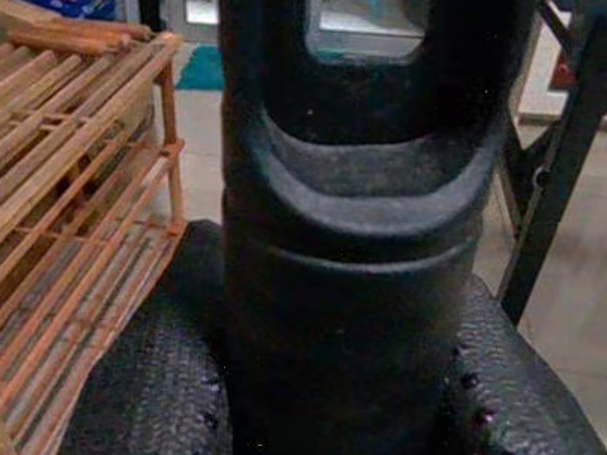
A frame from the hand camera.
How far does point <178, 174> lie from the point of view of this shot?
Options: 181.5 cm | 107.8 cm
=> 107.8 cm
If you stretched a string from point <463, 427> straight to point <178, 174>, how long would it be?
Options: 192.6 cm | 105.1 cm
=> 105.1 cm
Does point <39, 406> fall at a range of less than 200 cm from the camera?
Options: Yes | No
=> Yes
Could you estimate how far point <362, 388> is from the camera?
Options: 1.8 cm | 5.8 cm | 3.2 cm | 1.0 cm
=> 5.8 cm
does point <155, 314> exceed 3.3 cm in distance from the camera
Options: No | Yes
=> Yes
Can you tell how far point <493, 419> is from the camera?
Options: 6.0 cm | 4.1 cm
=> 6.0 cm
